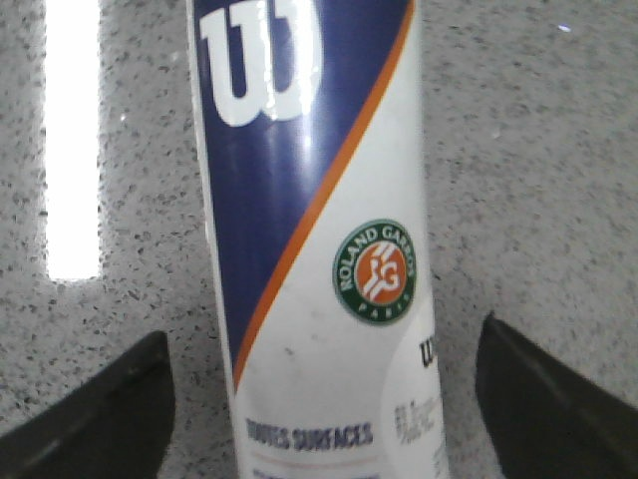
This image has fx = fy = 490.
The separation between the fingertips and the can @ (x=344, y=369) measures 0.03 m.
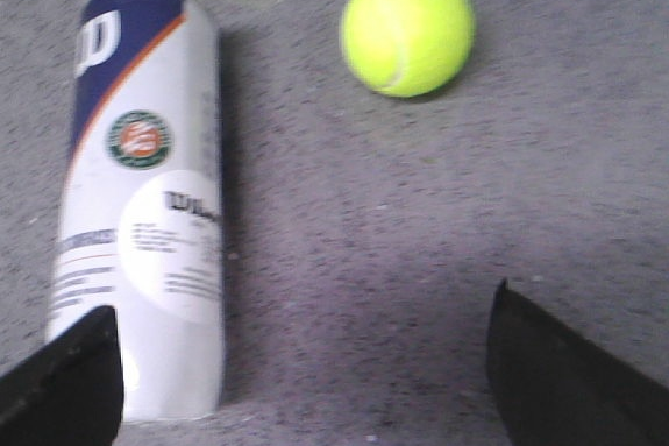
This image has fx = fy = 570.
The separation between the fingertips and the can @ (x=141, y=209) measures 0.14 m.
